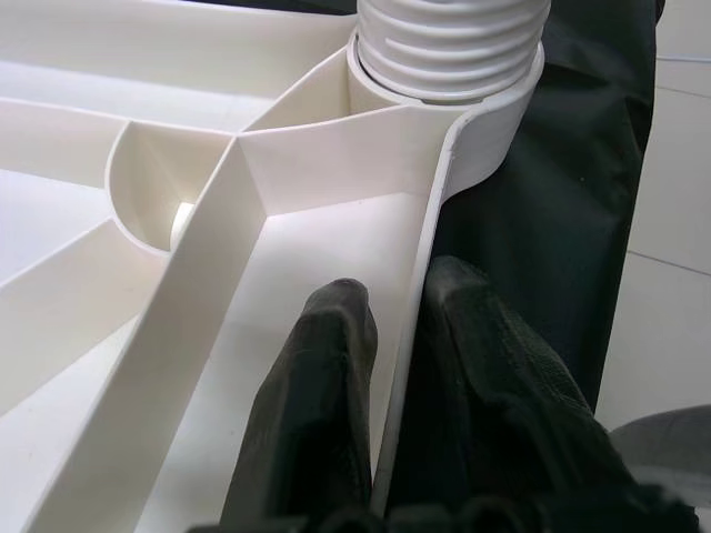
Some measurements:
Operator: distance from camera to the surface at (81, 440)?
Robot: Close to 9.3 centimeters.
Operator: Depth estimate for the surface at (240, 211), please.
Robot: Close to 14.7 centimeters.
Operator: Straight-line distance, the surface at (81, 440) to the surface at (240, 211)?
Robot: They're about 7.9 centimeters apart.
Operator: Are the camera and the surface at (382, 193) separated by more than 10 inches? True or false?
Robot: False
